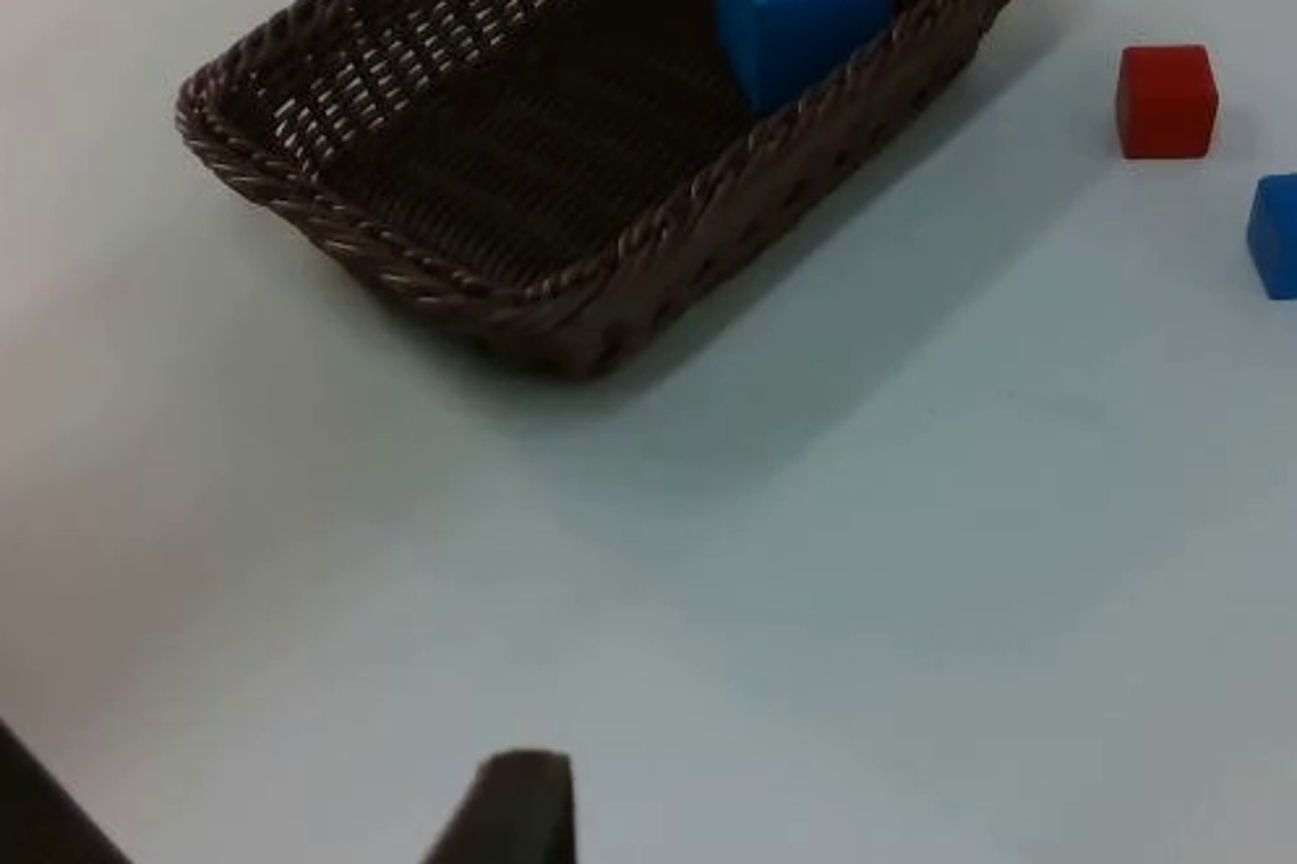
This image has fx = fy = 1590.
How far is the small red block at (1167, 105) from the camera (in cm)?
55.4
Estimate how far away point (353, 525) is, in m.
0.495
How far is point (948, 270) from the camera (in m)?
0.548
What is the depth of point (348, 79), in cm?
58.1
